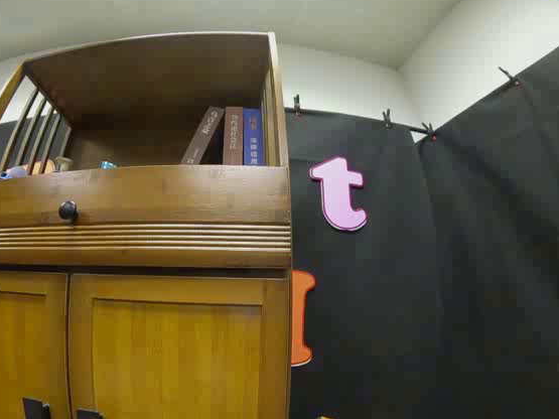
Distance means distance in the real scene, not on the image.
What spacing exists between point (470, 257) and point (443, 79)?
1.523m

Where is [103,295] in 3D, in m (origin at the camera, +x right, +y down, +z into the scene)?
(-0.218, 0.115, 0.342)

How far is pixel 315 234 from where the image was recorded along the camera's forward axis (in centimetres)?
104.3

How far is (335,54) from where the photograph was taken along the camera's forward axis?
2347 mm

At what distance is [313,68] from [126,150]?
1813mm

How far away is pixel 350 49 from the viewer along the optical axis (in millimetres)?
2321

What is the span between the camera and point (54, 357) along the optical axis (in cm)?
29.9

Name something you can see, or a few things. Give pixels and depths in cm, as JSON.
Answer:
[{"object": "shoe cabinet", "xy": [116, 347], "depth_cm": 32.1}]

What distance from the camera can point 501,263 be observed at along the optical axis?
86.2cm

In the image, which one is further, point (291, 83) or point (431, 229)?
point (291, 83)

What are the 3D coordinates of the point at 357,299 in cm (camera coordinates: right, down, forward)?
(25.7, 31.7, 98.0)

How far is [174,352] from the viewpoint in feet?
1.089

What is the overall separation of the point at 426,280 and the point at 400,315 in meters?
0.180

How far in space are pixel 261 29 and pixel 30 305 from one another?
2.531 m

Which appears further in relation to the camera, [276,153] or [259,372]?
[276,153]

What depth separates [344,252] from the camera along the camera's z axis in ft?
3.401

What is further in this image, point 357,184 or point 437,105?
point 437,105

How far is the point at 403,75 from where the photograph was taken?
7.628 feet
